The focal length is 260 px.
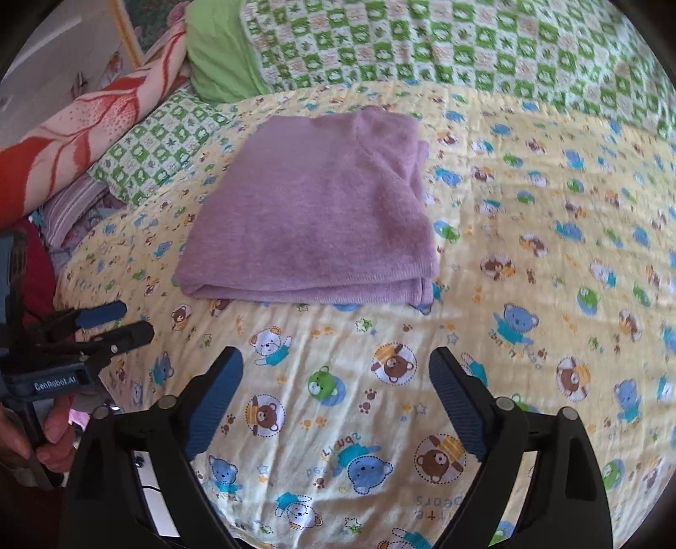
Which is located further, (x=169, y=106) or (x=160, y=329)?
(x=169, y=106)

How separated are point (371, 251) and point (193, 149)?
21.92 inches

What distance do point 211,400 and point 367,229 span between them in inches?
5.35

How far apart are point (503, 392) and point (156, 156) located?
691mm

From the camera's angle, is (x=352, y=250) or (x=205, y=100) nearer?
(x=352, y=250)

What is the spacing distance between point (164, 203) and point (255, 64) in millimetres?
387

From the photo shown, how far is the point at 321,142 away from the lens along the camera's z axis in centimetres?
25.3

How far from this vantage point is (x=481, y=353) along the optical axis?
145 mm

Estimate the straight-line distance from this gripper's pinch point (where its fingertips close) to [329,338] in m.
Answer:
0.056

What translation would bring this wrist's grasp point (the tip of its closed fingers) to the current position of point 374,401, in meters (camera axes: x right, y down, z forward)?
(0.023, 0.042, 0.023)

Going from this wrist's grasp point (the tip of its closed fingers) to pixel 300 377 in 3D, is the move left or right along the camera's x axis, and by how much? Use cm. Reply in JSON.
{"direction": "left", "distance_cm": 2.6}

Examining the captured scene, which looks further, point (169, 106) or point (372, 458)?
point (169, 106)

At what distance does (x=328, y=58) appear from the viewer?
39.3 cm

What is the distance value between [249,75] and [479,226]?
61.8 cm

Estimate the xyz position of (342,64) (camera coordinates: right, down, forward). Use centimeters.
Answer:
(1.2, -44.2, 40.0)

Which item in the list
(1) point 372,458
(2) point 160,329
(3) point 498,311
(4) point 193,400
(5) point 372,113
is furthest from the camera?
(5) point 372,113

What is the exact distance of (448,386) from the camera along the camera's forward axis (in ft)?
0.280

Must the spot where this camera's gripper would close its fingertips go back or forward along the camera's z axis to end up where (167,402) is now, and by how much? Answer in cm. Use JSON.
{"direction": "back", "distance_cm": 6.4}

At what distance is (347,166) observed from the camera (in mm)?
205

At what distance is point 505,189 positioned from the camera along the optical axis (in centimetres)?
23.7

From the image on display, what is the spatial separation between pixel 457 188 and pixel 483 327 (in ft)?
0.561

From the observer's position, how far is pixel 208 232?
213mm

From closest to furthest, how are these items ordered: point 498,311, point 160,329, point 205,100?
point 498,311, point 160,329, point 205,100

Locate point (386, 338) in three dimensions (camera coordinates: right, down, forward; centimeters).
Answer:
(3.6, 4.2, 17.9)

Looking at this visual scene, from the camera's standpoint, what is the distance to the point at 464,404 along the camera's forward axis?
7.2 cm

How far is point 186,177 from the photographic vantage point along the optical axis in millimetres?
445

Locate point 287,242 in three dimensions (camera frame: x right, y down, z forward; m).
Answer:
(-0.035, -0.027, 0.186)
